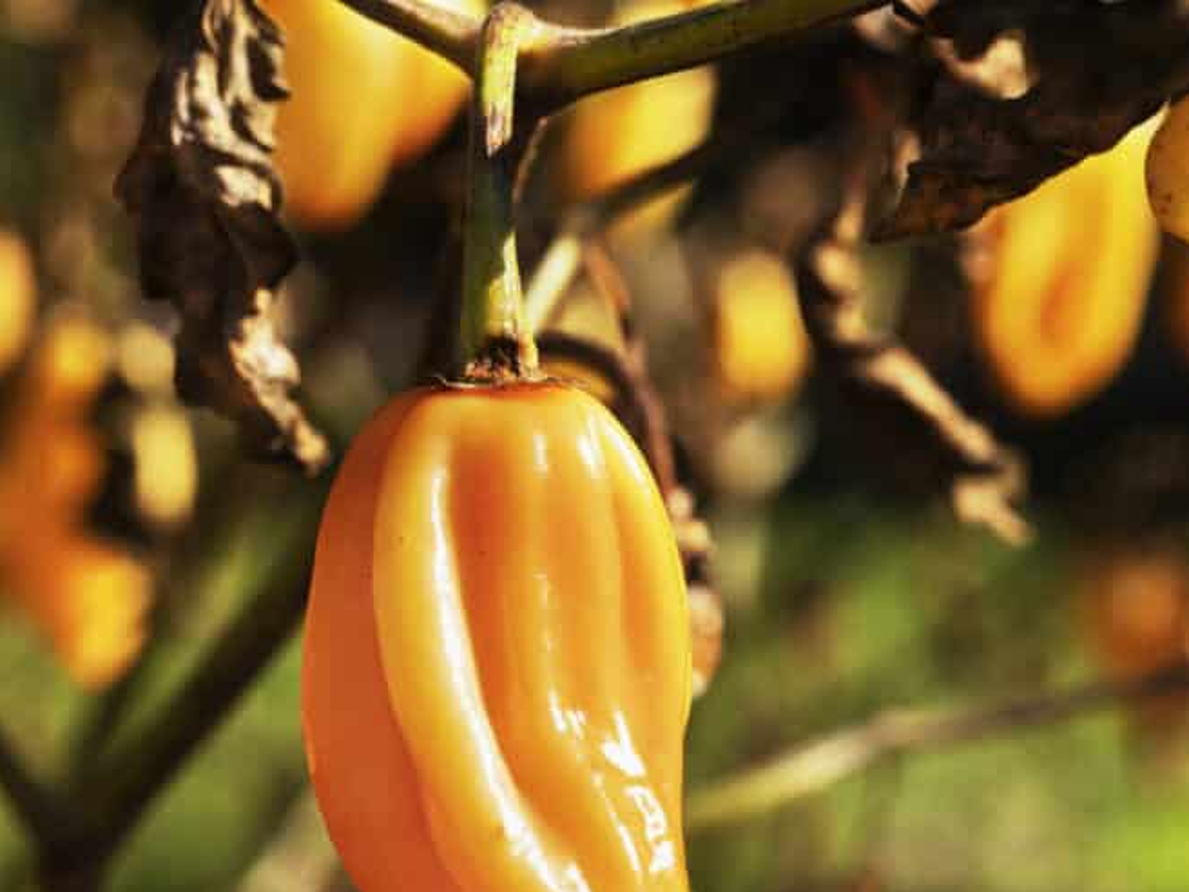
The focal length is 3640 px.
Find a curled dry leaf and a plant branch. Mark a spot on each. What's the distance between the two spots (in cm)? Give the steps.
Curled dry leaf: at (905, 385), depth ≈ 31.6 cm
Plant branch: at (965, 729), depth ≈ 38.3 cm
Offset in the image plane ≈ 3.5 cm
Depth offset = 38.3 - 31.6 = 6.7 cm
Total distance = sqrt(offset in the image plane^2 + depth offset^2) = sqrt(3.5^2 + 6.7^2) = 7.6 cm
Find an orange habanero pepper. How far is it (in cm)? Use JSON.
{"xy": [508, 711], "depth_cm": 26.0}
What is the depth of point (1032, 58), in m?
0.254
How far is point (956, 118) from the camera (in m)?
0.259
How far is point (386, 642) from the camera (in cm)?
25.4
